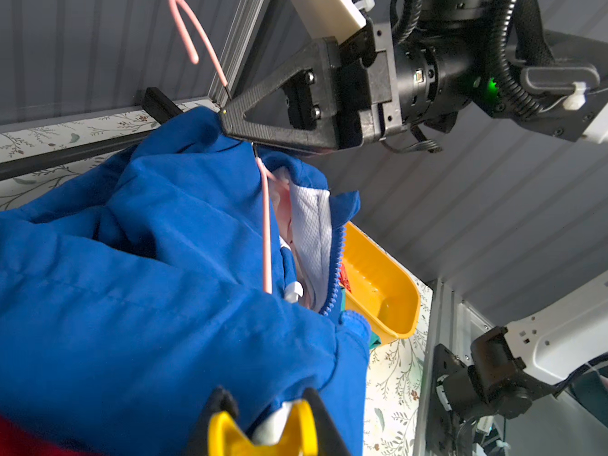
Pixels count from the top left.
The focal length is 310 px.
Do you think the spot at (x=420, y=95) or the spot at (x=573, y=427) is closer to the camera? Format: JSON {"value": "spot at (x=420, y=95)"}
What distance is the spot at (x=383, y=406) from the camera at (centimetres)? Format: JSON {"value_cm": 45.8}
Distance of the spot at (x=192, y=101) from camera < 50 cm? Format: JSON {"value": false}
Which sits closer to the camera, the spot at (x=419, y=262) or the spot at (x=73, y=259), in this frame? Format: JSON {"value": "spot at (x=73, y=259)"}
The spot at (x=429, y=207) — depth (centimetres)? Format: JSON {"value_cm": 74.6}
